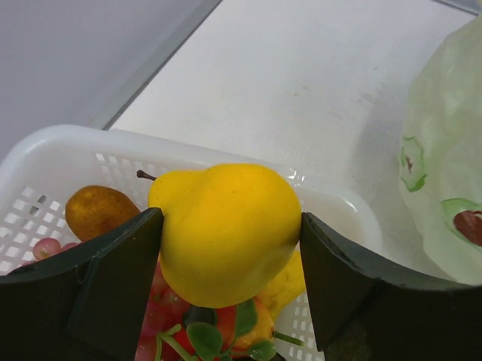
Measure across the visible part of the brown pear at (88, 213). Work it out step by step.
Physical size: about 4.7 cm
Edges: (68, 225), (122, 194)
Size in pixels = sqrt((122 - 68)^2 + (225 - 194)^2) = 62 px
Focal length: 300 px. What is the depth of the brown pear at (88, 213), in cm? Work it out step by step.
Distance from the camera = focal length * physical size / size in pixels = 300 * 4.7 / 62 = 22.7 cm
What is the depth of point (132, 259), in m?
0.109
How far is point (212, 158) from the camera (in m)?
0.217
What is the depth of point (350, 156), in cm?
34.3
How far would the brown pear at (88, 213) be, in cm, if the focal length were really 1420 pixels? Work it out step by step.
Distance from the camera = focal length * physical size / size in pixels = 1420 * 4.7 / 62 = 107.6 cm
